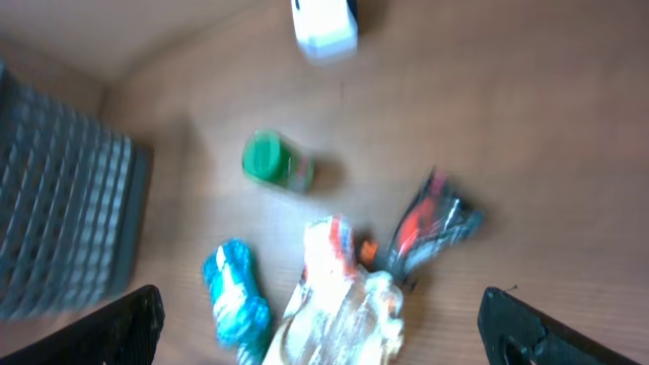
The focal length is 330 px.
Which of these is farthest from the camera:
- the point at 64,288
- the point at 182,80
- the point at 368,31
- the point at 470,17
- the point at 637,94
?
the point at 182,80

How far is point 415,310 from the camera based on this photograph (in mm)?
355

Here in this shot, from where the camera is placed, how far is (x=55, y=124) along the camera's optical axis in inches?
22.17

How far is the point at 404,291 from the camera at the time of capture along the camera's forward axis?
36.5cm

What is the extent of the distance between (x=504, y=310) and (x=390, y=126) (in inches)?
14.50

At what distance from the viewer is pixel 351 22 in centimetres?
47.5

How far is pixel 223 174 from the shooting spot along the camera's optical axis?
580mm

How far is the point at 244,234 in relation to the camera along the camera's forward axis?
20.26 inches

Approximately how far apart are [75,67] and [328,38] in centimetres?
80.8

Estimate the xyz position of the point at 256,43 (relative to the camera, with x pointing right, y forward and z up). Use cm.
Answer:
(-12.7, 63.5, 26.8)

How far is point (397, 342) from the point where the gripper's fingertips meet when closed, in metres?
0.292

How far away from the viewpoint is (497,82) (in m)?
0.376

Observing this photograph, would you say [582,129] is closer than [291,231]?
Yes

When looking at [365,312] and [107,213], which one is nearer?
[365,312]

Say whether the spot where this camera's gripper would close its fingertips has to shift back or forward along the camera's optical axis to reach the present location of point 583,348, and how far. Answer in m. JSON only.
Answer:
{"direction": "back", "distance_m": 0.034}

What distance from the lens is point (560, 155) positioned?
32.5cm

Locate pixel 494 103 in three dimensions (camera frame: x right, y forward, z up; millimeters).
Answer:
(196, 372, 88)

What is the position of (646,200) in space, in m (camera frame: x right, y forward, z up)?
(0.281, 0.283, -0.016)

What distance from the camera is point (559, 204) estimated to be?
0.314 meters

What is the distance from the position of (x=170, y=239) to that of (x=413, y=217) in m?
0.457

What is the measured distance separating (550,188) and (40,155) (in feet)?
2.371

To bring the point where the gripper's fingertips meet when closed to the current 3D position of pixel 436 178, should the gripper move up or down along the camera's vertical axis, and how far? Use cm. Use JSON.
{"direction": "up", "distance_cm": 3.8}

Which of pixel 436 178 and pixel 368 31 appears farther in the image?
pixel 368 31

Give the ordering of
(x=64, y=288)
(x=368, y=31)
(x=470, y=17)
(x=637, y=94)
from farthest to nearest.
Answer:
1. (x=64, y=288)
2. (x=368, y=31)
3. (x=470, y=17)
4. (x=637, y=94)

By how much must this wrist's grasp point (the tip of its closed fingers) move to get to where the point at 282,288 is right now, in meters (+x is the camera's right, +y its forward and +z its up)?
(-0.053, 0.356, -0.112)

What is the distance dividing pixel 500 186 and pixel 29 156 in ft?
2.235

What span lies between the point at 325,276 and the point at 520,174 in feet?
0.767
